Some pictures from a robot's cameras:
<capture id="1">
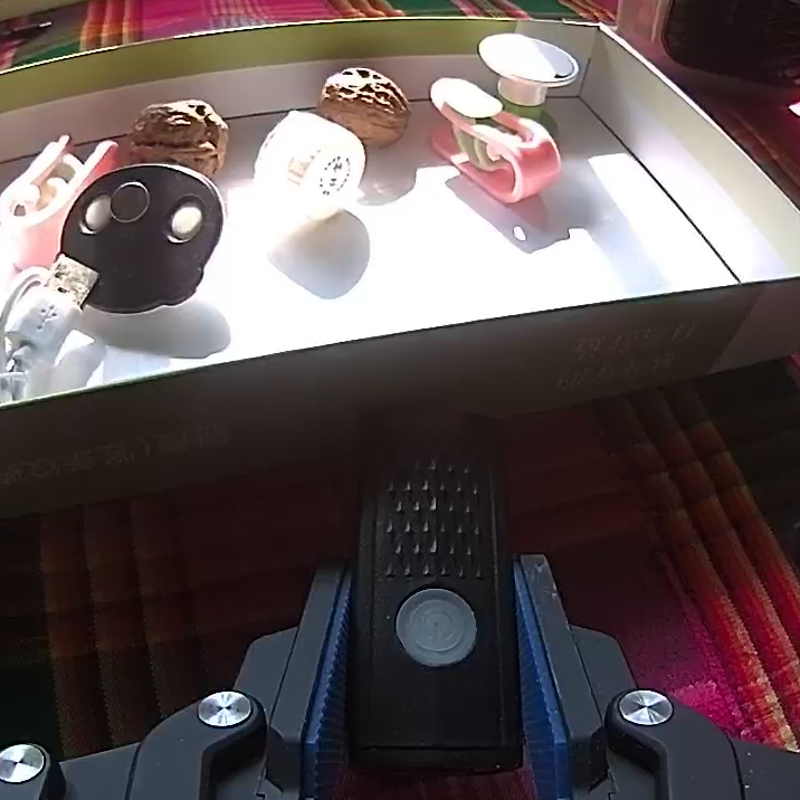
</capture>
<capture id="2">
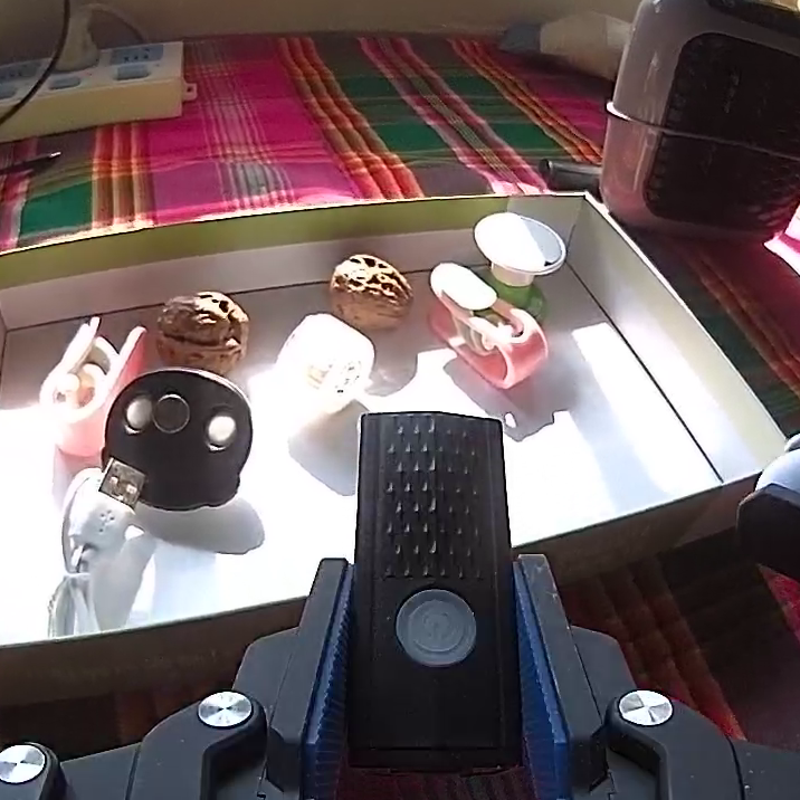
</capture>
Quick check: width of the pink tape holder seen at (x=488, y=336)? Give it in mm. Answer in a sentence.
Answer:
I'd say 26 mm.
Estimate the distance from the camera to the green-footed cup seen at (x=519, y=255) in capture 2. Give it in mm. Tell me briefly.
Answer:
Somewhere near 245 mm.
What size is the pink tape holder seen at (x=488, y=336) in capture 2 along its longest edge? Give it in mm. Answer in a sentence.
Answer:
I'd guess 49 mm.
